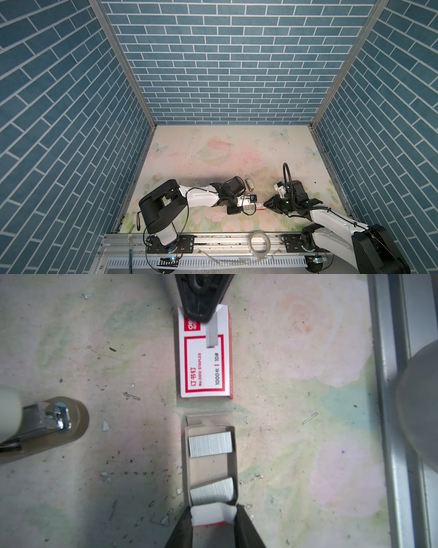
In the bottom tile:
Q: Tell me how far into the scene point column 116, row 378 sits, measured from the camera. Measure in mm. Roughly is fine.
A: 107
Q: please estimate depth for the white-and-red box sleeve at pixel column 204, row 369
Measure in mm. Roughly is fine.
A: 92
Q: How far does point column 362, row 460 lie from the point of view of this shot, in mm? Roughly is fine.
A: 100
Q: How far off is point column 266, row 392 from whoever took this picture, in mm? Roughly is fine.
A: 105
